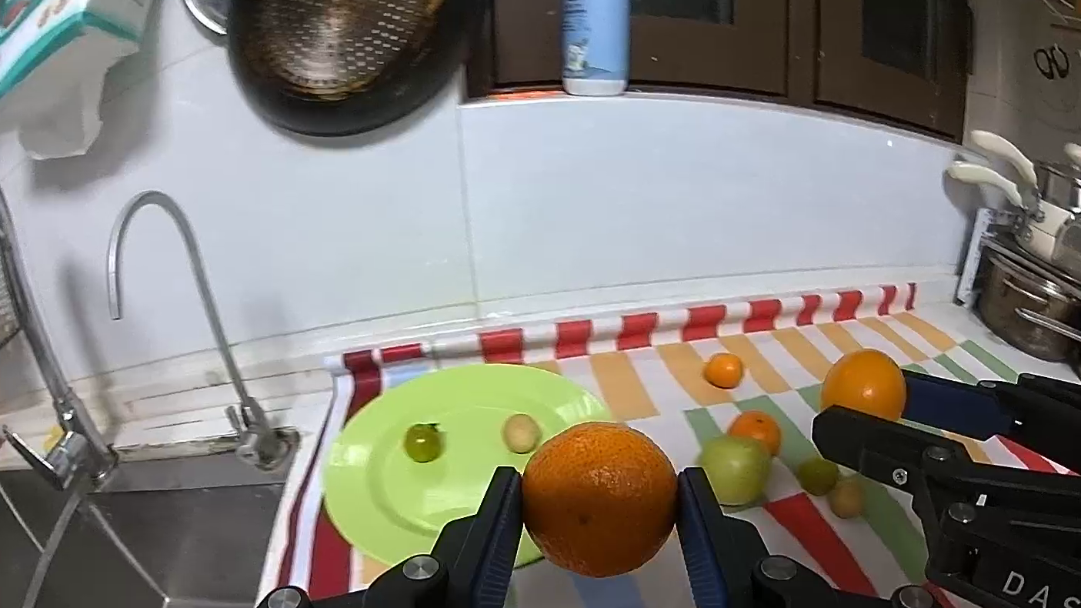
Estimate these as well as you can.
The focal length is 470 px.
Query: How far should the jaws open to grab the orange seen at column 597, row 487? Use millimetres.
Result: approx. 37mm
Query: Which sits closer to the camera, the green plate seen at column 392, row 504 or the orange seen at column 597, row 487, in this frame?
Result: the orange
